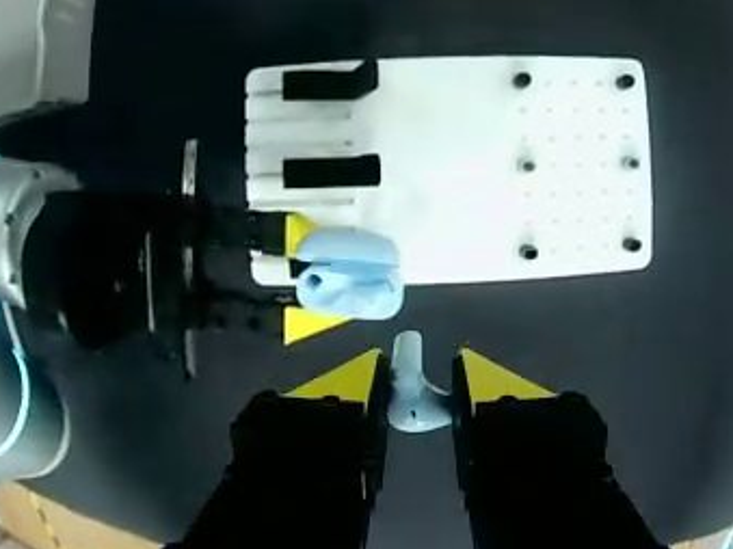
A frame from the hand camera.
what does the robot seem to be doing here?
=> it looks like two grippers are handling pale blue parts, maybe to put them together.
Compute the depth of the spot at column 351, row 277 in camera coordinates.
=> around 0.213 metres
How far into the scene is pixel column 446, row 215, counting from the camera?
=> around 0.310 metres
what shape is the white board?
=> it's a rectangle with rounded corners.
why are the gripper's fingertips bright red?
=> they aren't red, the fingertips are yellow.
